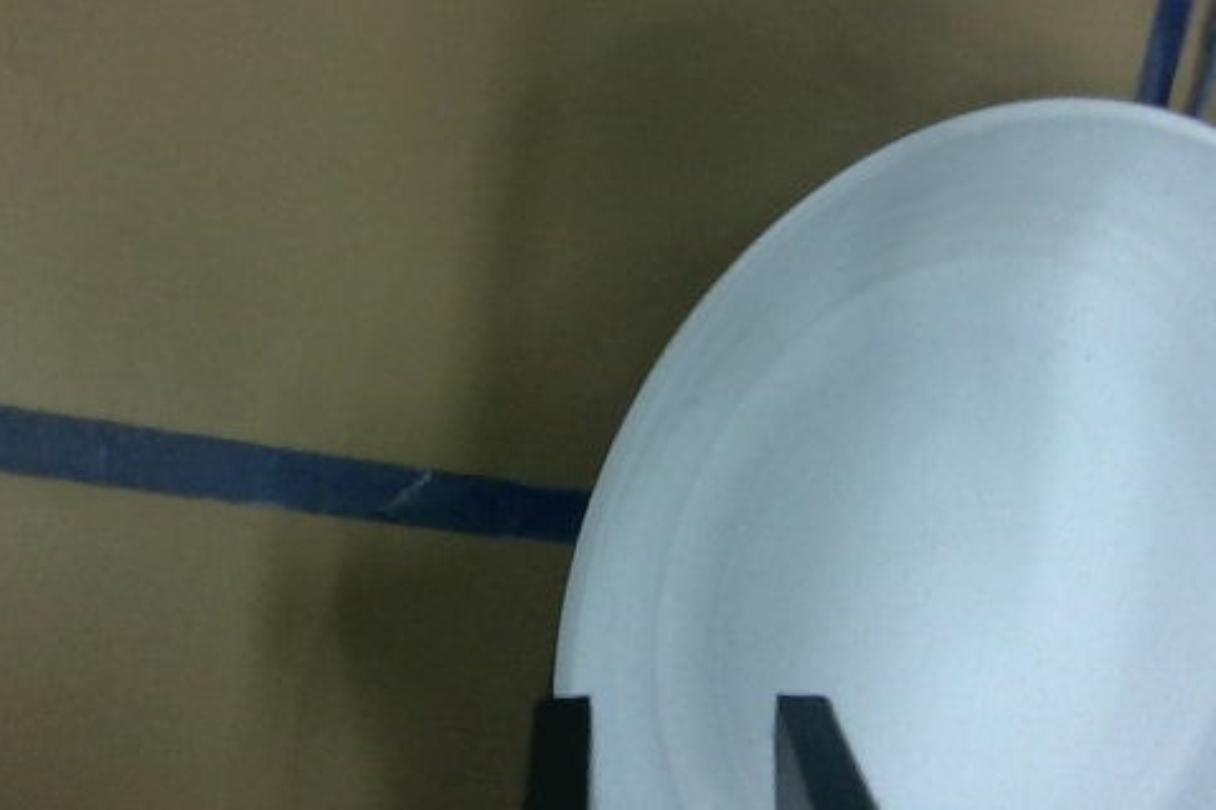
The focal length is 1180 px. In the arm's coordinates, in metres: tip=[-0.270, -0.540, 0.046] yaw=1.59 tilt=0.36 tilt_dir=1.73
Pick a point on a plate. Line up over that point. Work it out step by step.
Plate: at (1011, 463)
Where the gripper would land: (597, 686)
Gap right in the image ≈ 0.092 m
Gap up in the image ≈ 0.028 m
Image right, in the arm's axes = (cos(yaw), sin(yaw)) = (cos(1.59), sin(1.59)) = (-0.019, 1.000)
Image up, in the arm's axes = (-sin(yaw), cos(yaw)) = (-1.000, -0.019)
Move = gap right · image right + gap up · image up = 0.092 · (-0.019, 1.000) + 0.028 · (-1.000, -0.019) = (-0.030, 0.091) m
Goal = tip + move = (-0.270, -0.540) + (-0.030, 0.091) = (-0.300, -0.449) m
Distance to move = √((-0.030)² + 0.091²) = 0.096 m
Lined up already (within 0.02 m)? 0.096 ≥ 0.02, so no
